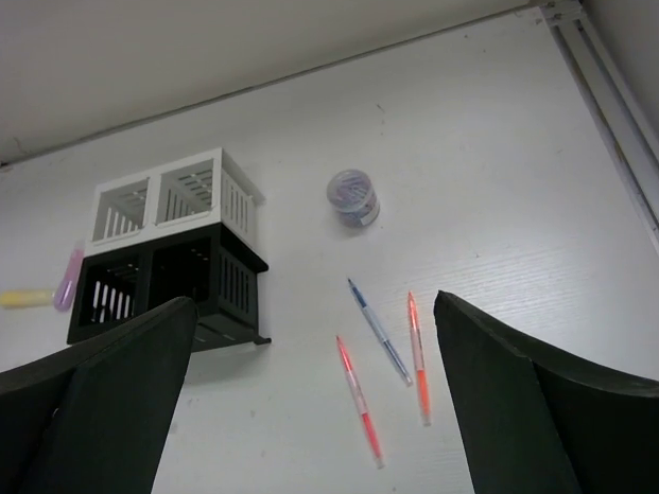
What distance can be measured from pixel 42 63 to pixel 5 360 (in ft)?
1.589

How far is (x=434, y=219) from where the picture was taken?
52.8 centimetres

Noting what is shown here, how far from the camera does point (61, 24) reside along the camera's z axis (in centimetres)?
63.3

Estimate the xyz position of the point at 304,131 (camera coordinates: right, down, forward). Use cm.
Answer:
(-4.0, -18.0, 65.8)

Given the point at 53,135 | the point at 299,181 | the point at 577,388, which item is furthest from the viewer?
the point at 53,135

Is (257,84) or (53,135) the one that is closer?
(257,84)

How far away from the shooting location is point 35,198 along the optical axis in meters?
0.783

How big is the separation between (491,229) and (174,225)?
372mm

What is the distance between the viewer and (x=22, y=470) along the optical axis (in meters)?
0.067

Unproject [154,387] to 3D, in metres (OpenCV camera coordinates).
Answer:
(-0.048, 0.039, 0.114)

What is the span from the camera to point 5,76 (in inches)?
27.86

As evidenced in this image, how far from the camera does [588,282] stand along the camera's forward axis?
0.445m

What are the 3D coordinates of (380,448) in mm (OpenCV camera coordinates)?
(53, 211, 434)

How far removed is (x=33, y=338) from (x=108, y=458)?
0.687 meters

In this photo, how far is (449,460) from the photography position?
0.411 m

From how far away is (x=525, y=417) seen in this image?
80 millimetres

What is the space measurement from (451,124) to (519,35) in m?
0.183

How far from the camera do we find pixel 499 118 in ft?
1.852

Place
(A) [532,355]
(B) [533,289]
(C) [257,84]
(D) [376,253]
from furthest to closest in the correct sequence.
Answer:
(C) [257,84], (D) [376,253], (B) [533,289], (A) [532,355]

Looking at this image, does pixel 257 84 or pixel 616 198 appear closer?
pixel 616 198

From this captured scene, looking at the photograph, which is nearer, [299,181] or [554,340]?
[554,340]

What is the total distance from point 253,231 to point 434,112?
30.8 cm

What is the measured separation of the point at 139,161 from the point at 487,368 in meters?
0.766
